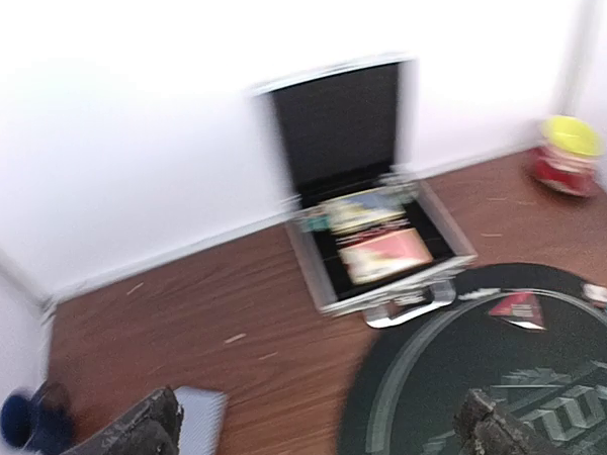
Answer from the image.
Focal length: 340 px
Question: Give me the range from the camera to the spot at (266, 394). Answer in centimetres. Leave out the unit.
Answer: 37.8

Question: is the camera less than 120 centimetres away from the spot at (153, 212)
Answer: Yes

Question: Which one's further back, the spot at (262, 302) or the spot at (485, 436)?
Answer: spot at (262, 302)

Question: How far does the camera sit from the spot at (125, 206)? Answer in centimetres. Leave out the unit.
Answer: 48.2

Question: Please determine how far apart the spot at (125, 206) and the spot at (485, 436) are. Answer in centimetres. Leave out the unit.
Answer: 53.2

Question: Depth to the spot at (383, 209), please. Answer in centimetres. Leave out the unit.
Answer: 51.3

Question: What distance separates the spot at (287, 128) from the camera? Answer in centimetres. Leave out the unit.
Answer: 44.6

Question: Next, the distance between the spot at (153, 212) and the spot at (262, 302). Answer in centimetres. Leave out the unit.
Answer: 22.6

